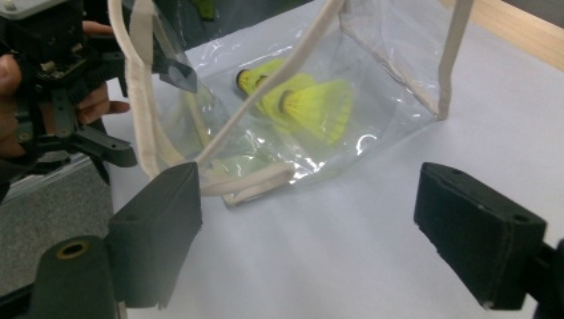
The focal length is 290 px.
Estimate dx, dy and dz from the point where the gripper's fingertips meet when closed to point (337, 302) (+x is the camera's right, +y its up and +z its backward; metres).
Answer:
(0.034, -0.105, -0.111)

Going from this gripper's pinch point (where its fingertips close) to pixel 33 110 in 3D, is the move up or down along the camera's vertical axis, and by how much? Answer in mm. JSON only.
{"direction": "up", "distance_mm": 41}

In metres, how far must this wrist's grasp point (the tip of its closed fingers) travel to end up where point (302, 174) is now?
0.177

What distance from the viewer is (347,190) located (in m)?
0.274

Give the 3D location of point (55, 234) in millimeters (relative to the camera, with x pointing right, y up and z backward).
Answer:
(-866, -290, -1097)

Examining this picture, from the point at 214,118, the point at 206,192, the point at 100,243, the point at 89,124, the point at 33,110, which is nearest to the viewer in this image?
the point at 100,243

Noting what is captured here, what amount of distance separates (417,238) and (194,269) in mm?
192

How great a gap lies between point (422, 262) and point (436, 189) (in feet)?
0.579

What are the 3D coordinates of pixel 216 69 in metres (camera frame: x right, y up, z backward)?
(-0.092, 0.125, -0.403)

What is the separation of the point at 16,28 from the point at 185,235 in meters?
0.213

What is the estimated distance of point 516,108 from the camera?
299 millimetres

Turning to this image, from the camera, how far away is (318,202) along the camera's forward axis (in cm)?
27.2

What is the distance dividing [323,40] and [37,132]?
34.2 cm

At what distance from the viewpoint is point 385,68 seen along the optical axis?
0.356 meters

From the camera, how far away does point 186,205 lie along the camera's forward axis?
0.083 m

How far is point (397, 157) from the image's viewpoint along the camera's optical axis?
0.943ft

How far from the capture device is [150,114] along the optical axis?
0.170 meters

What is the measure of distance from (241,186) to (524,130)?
284 millimetres

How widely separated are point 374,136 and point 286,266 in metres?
0.160

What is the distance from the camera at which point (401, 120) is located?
31.1cm

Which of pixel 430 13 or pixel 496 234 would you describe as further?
pixel 430 13

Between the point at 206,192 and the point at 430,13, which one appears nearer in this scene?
the point at 206,192

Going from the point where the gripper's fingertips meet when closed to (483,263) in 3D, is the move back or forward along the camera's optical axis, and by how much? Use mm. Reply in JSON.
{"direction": "back", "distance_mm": 43}

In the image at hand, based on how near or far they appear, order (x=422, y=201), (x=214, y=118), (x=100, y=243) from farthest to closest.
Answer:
1. (x=214, y=118)
2. (x=422, y=201)
3. (x=100, y=243)

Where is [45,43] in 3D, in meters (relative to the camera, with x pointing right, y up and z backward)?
(-0.168, 0.082, -0.204)

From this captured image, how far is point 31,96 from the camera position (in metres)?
0.208

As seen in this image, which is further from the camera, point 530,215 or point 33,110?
point 33,110
